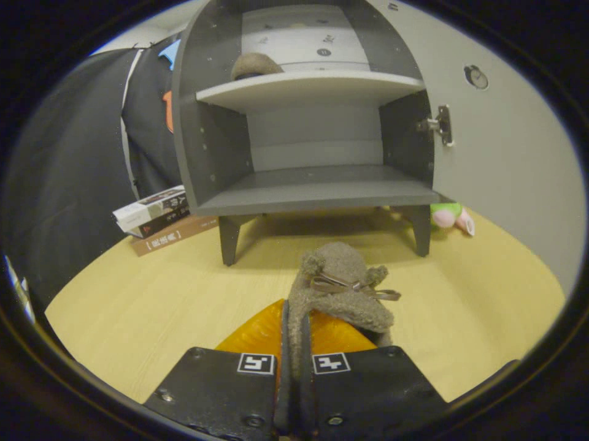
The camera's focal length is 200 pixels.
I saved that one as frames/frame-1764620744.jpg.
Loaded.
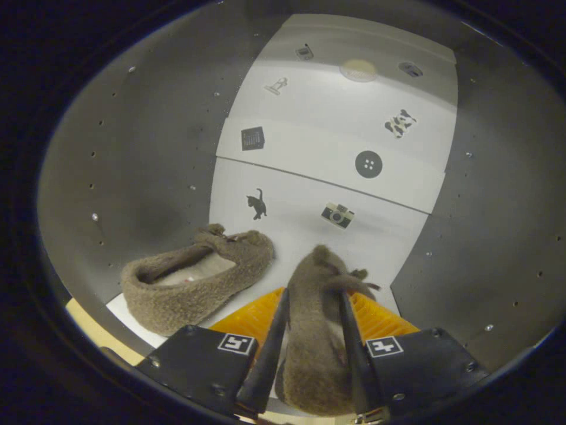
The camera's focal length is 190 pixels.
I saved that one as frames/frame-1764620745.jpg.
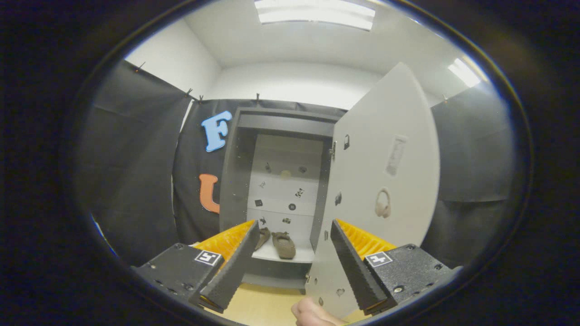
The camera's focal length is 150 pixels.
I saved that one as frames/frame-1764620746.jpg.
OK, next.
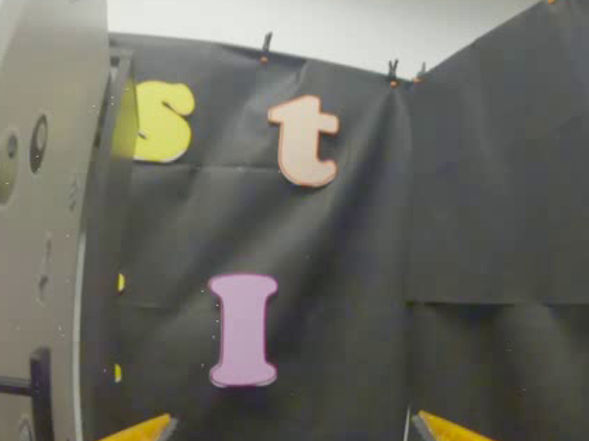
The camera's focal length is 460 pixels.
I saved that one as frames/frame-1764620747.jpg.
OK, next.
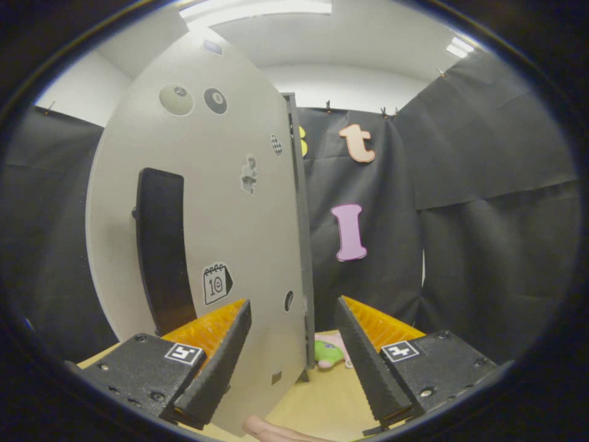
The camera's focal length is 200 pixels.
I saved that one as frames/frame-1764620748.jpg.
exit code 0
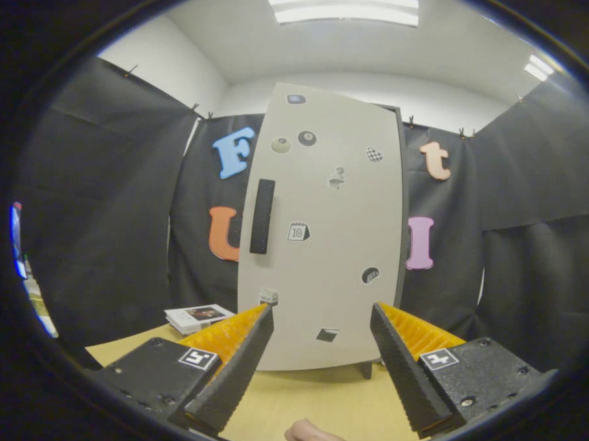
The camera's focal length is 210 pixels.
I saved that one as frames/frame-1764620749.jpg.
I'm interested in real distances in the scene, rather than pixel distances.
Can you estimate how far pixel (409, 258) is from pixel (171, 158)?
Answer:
Pixel (409, 258) lies at a distance from pixel (171, 158) of about 1555 mm.
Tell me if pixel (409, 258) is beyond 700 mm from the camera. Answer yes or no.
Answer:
Yes.
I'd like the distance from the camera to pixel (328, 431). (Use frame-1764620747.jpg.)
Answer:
Looking through the camera, pixel (328, 431) is about 1042 mm away.
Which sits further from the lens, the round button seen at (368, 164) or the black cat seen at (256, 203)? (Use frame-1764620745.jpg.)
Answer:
Of the two, the black cat seen at (256, 203) and the round button seen at (368, 164), the farther is the black cat.
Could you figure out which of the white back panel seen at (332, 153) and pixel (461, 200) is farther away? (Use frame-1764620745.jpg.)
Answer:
Out of the white back panel seen at (332, 153) and pixel (461, 200), the one further from the camera is the white back panel seen at (332, 153).
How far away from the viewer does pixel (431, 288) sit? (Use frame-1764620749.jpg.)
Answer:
Relative to the camera, pixel (431, 288) sits at a depth of 898 mm.
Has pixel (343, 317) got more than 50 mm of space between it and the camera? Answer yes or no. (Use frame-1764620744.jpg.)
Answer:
Yes.
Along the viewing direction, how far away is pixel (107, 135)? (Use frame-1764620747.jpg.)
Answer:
Pixel (107, 135) is at a depth of 524 mm.
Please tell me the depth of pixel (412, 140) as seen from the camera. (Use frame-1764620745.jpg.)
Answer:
From the lens, pixel (412, 140) is about 205 mm away.
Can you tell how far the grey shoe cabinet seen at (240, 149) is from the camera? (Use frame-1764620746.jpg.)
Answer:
In camera coordinates, the grey shoe cabinet seen at (240, 149) has a depth of 551 mm.
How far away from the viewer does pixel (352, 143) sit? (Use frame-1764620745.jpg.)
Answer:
The distance between the lens and pixel (352, 143) is 232 mm.
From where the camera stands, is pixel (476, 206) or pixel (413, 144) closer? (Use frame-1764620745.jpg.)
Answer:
Looking at pixel (476, 206) and pixel (413, 144), the camera sits closer to pixel (476, 206).
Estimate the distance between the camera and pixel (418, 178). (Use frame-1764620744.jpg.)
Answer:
The camera sees pixel (418, 178) at a depth of 269 mm.
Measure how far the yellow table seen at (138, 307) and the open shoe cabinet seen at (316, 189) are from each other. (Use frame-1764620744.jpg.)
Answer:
The real-world distance between the yellow table seen at (138, 307) and the open shoe cabinet seen at (316, 189) is approximately 319 mm.
